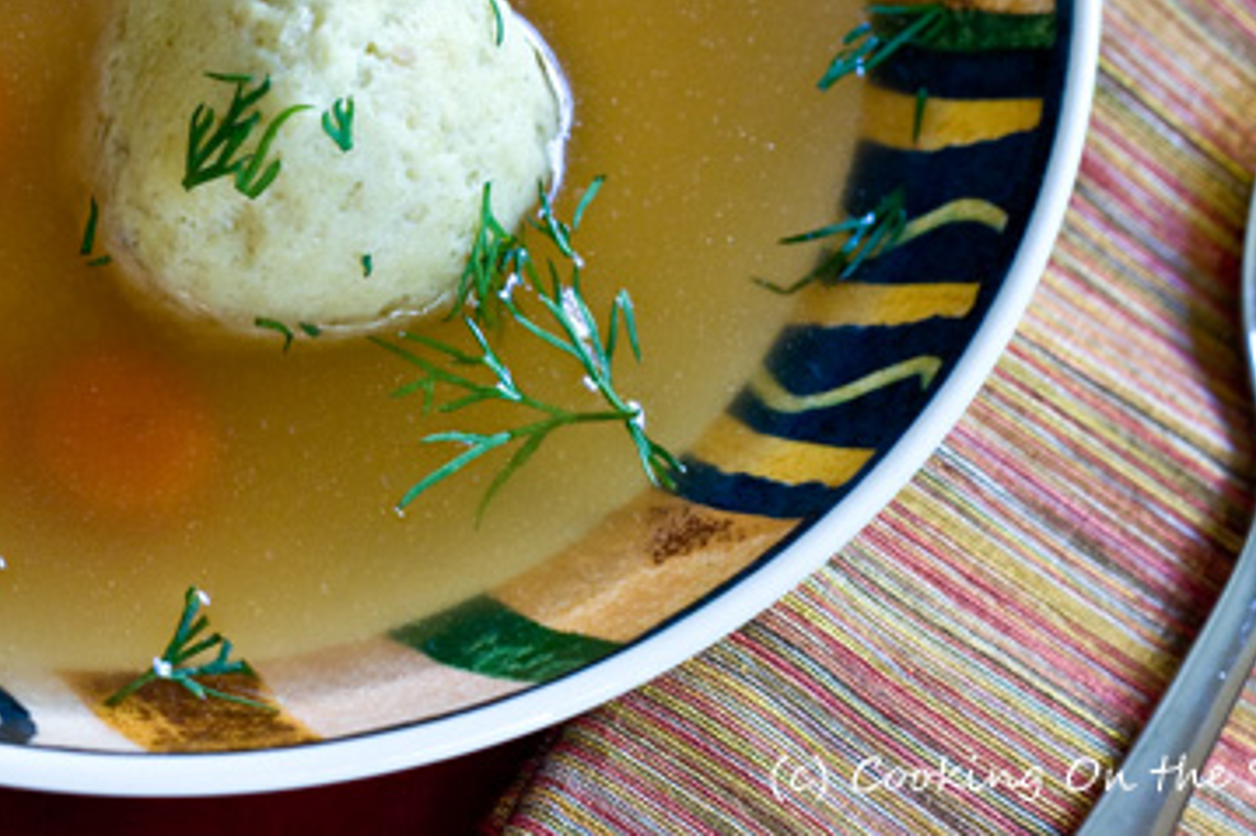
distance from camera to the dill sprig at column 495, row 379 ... 0.290 meters.
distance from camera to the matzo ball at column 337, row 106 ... 0.269 meters.
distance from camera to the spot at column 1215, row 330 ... 0.313 meters.
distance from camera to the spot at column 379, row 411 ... 0.288 meters.
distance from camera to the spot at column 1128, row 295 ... 0.312 meters.
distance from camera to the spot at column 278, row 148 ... 0.269 meters.
